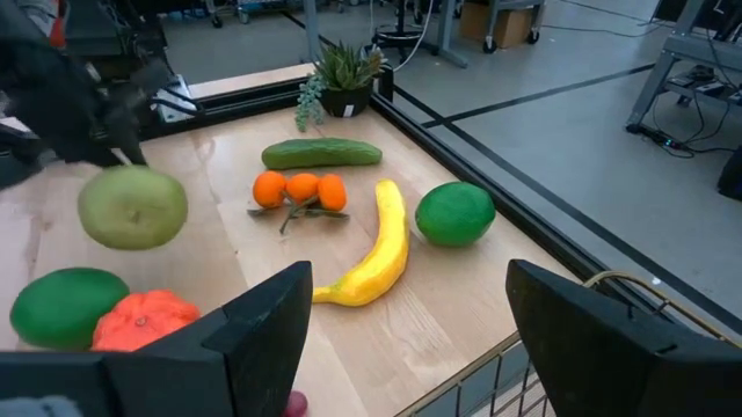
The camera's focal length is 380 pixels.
Question: Picture this frame reflected across its vertical center line. On which side of the green fruit at 455,213, left or right, does the green pear land?
Answer: Right.

Question: A person stands across from the camera looking straight at it. To that person, is the green pear on the left or right side of the green fruit at 455,213?
Answer: Right.

